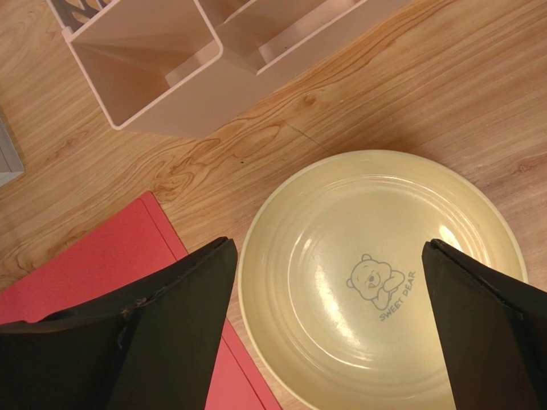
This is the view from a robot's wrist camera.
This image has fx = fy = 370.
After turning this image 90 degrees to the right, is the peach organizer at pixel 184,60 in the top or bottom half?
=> top
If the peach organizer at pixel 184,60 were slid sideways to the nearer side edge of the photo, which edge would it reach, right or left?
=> left
